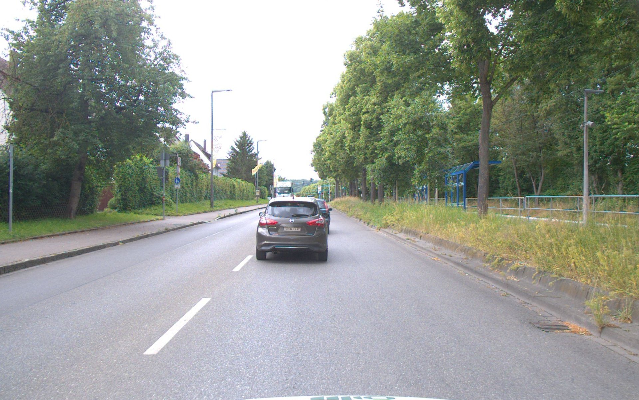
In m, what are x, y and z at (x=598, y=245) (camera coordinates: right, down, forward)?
(4.03, 0.68, 7.89)

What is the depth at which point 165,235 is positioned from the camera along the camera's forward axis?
2228cm

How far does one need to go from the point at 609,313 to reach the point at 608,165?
33.2 metres

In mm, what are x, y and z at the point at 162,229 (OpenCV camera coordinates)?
(-7524, 1449, 24970)

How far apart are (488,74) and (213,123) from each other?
36228mm

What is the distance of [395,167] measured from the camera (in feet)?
111

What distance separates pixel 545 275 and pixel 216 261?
7.58 m

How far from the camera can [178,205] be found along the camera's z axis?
43.9m

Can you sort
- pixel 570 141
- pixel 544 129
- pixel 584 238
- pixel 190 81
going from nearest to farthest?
pixel 584 238 < pixel 190 81 < pixel 570 141 < pixel 544 129

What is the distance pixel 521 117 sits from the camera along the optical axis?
45317mm

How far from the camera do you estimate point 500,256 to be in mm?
11196

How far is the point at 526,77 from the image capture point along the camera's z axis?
45.7ft

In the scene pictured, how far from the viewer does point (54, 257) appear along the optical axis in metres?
13.5

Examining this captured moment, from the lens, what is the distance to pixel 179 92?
1171 inches

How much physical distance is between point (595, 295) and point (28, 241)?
53.3 ft

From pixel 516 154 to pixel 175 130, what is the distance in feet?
105

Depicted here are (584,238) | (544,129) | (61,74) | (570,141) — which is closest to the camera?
(584,238)

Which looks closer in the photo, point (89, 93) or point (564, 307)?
point (564, 307)

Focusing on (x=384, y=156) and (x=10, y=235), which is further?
(x=384, y=156)

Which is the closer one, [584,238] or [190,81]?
[584,238]

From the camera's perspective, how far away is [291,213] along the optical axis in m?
12.5

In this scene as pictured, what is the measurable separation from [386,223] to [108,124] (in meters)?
13.5

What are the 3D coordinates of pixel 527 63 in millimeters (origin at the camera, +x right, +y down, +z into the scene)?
(4635, -2896, 12267)
